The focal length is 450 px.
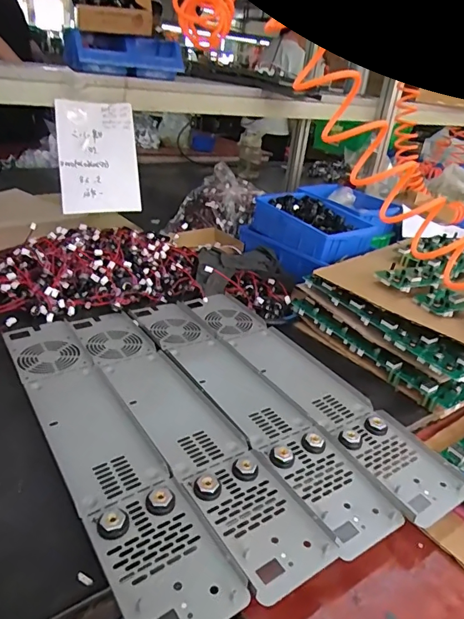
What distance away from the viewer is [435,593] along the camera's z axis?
45.6 cm

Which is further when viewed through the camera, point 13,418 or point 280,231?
point 280,231

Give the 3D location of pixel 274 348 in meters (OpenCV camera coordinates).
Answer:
(0.072, 0.066, 0.761)

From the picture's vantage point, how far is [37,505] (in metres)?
0.456

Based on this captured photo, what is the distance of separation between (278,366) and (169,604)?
391 millimetres

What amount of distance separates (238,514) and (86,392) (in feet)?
0.899

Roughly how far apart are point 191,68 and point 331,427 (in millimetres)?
782

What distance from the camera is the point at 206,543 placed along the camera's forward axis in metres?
0.429

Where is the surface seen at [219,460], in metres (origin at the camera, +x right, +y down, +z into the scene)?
(-0.015, 0.178, 0.527)

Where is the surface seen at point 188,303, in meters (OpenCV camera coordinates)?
(-0.086, -0.013, 0.882)

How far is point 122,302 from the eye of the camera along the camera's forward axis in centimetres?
84.1

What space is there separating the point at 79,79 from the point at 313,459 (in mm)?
762

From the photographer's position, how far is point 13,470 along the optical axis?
0.488 m

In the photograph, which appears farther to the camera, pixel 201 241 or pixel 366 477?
pixel 201 241

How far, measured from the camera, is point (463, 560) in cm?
48.7

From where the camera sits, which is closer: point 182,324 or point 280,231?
point 182,324

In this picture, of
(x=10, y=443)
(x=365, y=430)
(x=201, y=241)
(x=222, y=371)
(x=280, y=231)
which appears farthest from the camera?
(x=201, y=241)

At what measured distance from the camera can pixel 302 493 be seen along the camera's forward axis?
1.639 ft

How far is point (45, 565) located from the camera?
1.338ft

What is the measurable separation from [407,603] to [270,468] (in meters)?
0.186

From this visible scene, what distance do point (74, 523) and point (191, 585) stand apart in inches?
5.27

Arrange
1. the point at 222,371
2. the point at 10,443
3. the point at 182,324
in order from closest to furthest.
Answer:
the point at 10,443, the point at 222,371, the point at 182,324

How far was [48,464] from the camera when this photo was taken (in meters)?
0.500
